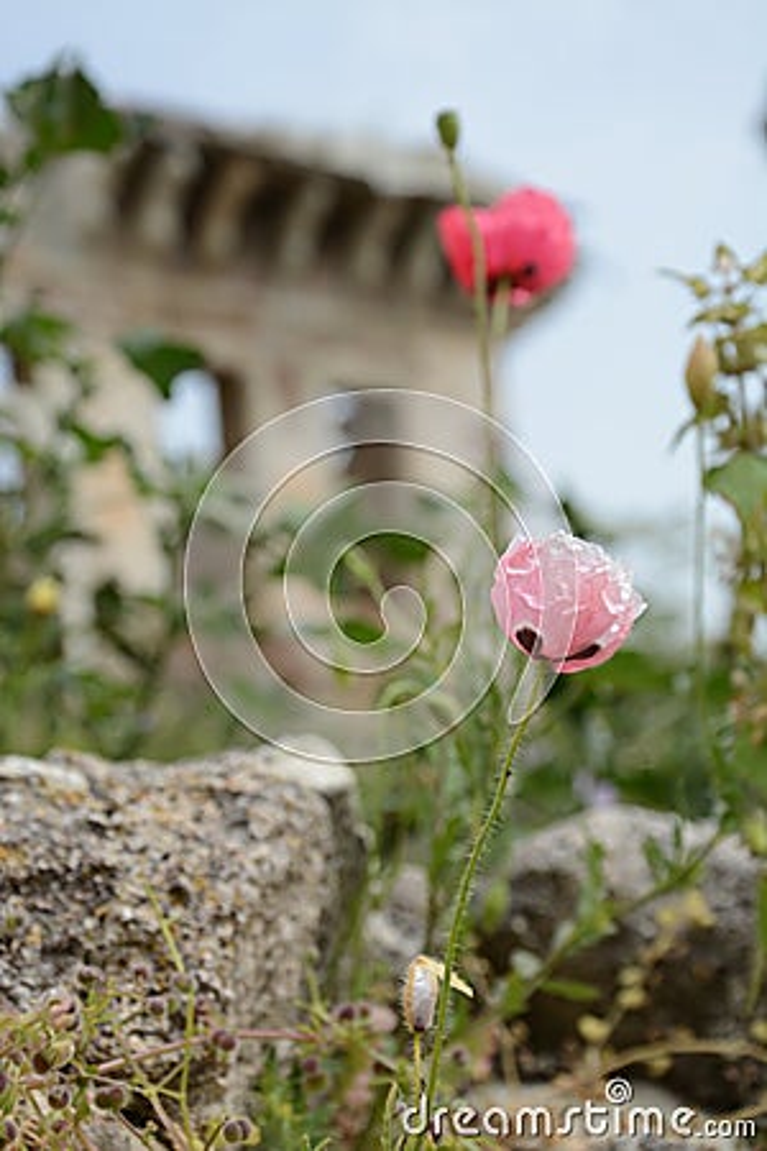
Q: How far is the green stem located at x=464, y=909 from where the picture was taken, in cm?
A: 81.5 cm from the camera.
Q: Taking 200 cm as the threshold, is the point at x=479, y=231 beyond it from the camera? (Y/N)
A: N
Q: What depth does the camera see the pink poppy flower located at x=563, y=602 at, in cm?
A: Depth: 80.4 cm.
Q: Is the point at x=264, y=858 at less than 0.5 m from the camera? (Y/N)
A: N
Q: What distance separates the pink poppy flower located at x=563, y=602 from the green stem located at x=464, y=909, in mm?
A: I'd say 106 mm.
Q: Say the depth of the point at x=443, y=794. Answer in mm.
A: Maybe 1072 mm.
